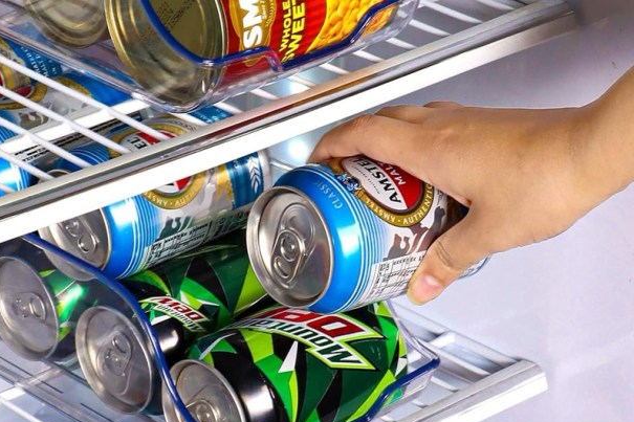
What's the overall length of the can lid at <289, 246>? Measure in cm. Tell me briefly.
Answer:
5.9 cm or so.
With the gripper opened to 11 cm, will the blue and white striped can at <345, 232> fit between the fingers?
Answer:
Yes
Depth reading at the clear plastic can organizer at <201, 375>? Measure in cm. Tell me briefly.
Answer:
94.3 cm.
